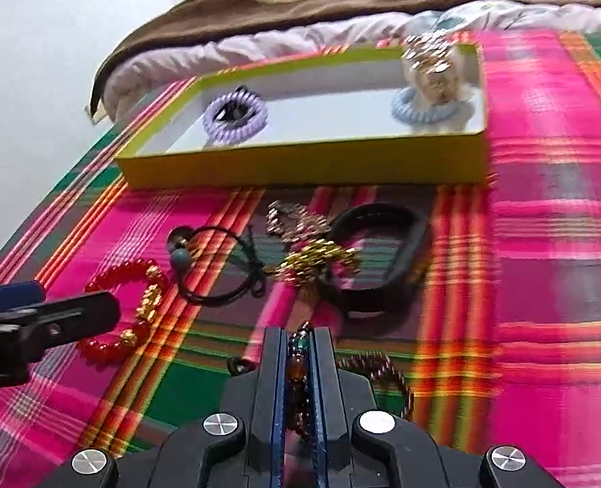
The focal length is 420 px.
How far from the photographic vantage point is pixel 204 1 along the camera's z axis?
3.051ft

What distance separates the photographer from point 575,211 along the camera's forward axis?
0.189 metres

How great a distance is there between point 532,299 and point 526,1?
2.403ft

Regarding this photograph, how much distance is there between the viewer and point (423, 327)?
172 mm

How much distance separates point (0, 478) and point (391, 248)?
9.77 inches

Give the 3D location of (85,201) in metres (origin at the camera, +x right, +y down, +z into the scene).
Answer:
(-0.201, -0.039, 0.358)

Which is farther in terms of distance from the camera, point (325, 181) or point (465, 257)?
point (325, 181)

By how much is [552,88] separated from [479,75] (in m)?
0.064

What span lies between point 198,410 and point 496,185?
19.4cm

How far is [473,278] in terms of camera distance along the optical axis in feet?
0.596

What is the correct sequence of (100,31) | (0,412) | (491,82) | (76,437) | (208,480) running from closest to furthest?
(208,480)
(76,437)
(0,412)
(491,82)
(100,31)

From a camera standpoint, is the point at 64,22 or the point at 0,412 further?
the point at 64,22

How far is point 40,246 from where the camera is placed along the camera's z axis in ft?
1.060

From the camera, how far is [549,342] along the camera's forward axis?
14.7cm

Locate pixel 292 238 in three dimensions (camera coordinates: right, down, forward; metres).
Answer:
(-0.004, -0.003, 0.234)

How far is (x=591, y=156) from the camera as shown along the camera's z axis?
214mm

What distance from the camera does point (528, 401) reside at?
13.3 centimetres

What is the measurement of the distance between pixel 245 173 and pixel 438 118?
0.460 ft

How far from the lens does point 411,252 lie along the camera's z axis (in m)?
0.183

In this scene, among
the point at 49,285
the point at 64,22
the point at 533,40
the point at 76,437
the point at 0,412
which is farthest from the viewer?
the point at 64,22

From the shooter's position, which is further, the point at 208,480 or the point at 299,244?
the point at 299,244

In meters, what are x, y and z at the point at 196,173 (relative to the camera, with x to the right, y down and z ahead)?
(-0.075, -0.051, 0.296)

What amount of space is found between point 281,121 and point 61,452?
293 millimetres
